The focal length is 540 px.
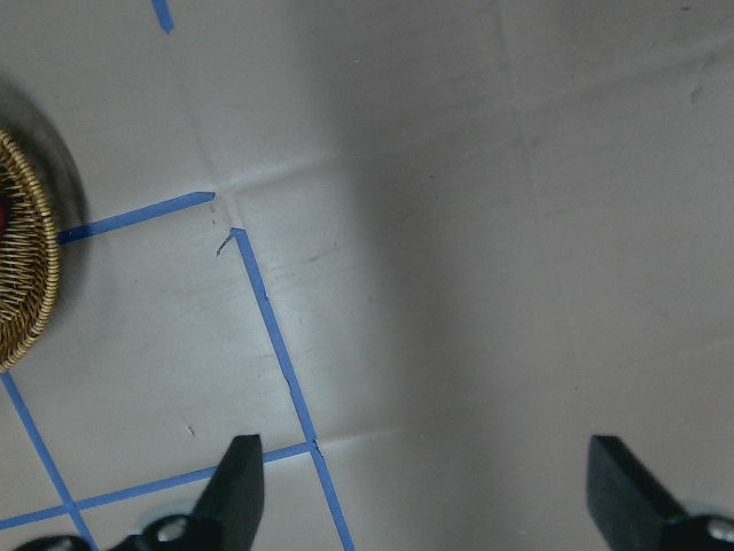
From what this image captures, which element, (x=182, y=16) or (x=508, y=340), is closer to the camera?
(x=182, y=16)

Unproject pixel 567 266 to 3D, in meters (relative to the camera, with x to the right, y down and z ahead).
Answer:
(0.158, -0.007, 0.447)

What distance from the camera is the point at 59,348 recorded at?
0.456 m

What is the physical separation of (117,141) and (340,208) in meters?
0.176

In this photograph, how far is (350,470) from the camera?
0.498 meters

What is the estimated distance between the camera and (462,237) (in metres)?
0.437

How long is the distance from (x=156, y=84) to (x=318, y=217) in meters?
0.154

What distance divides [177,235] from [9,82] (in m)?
0.161

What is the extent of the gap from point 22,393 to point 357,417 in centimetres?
29.5

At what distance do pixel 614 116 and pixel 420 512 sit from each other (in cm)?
39.1

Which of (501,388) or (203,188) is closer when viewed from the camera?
(203,188)

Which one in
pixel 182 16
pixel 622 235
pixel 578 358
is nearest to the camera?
pixel 182 16

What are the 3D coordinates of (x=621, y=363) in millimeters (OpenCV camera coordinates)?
(217, 78, 476)

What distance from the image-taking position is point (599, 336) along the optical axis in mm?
467

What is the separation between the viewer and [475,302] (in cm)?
45.4

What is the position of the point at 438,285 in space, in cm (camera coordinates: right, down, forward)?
(5.1, 0.8, 44.8)

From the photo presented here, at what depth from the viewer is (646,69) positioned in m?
0.403

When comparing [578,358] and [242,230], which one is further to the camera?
[578,358]

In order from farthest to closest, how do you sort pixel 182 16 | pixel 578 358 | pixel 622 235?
pixel 578 358 → pixel 622 235 → pixel 182 16

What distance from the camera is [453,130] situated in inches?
16.21

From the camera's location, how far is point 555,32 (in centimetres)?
39.3

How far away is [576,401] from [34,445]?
0.492 metres

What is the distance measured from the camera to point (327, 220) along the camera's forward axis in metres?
0.430
